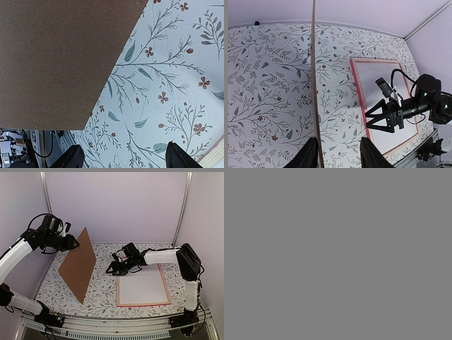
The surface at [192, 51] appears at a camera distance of 0.138 metres.
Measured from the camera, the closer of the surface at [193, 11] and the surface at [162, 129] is the surface at [193, 11].
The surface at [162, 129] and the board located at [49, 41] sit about 0.179 metres from each other.
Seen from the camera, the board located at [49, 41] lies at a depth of 0.163 metres.
